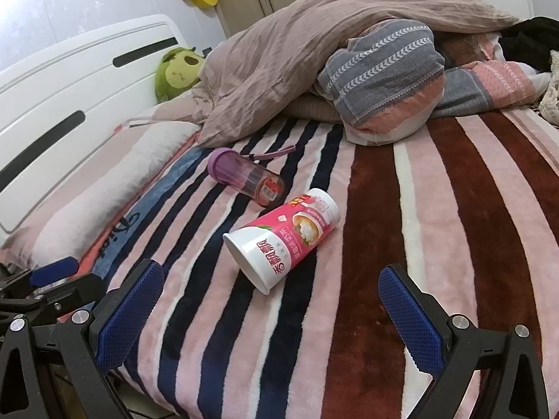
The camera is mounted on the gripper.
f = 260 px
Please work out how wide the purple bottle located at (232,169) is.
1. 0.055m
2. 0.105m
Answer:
1.
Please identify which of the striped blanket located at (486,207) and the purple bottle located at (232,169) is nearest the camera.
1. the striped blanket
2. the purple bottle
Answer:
1.
